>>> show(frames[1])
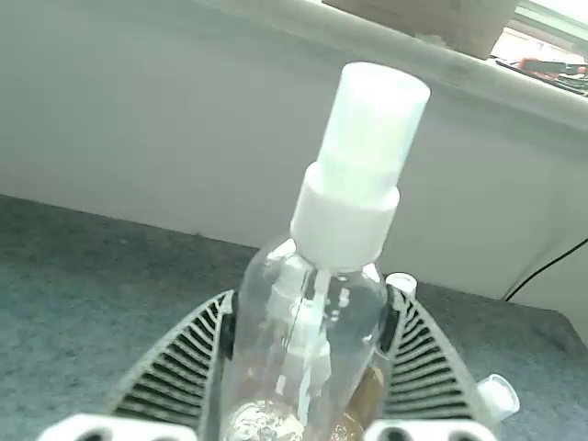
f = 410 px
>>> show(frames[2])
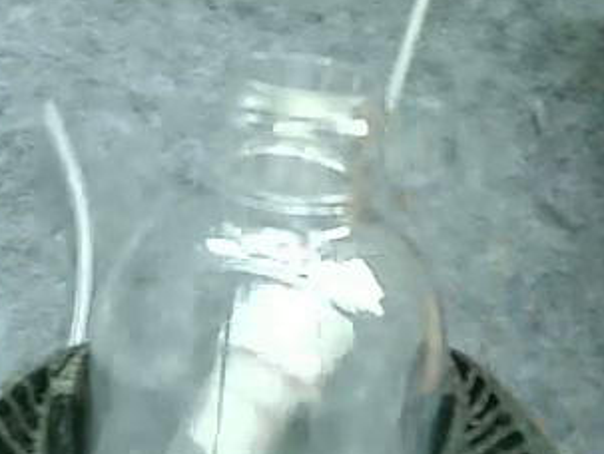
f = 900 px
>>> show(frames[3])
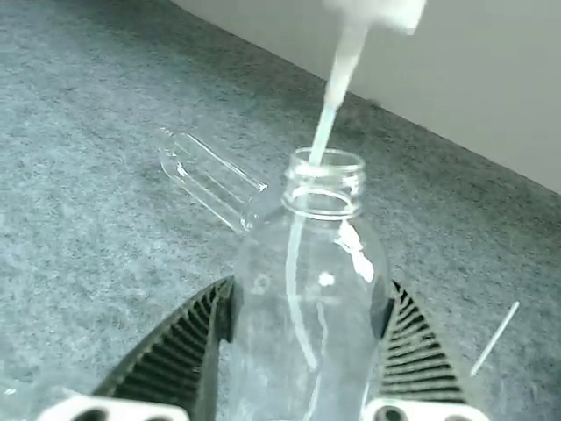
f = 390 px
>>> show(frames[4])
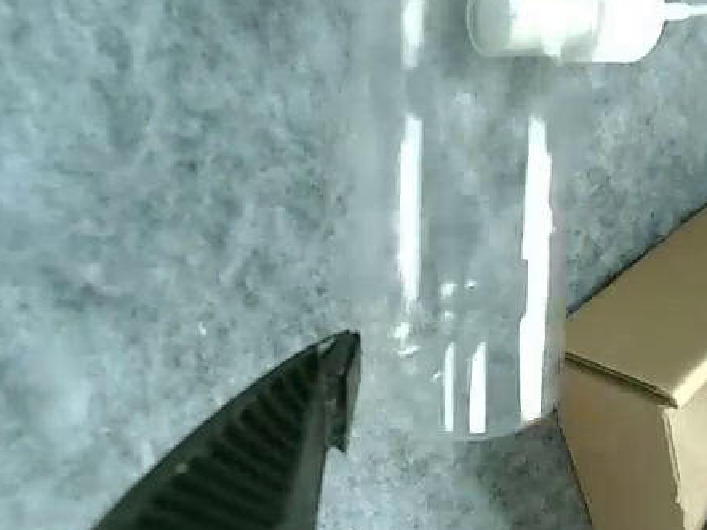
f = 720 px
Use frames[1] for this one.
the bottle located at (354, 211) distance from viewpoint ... 9 cm
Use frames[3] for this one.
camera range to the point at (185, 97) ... 41 cm
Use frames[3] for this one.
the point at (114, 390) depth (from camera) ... 7 cm
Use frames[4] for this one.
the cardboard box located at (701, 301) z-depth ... 17 cm
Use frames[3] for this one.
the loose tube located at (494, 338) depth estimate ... 25 cm
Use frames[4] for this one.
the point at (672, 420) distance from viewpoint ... 15 cm
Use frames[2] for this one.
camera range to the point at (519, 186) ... 21 cm
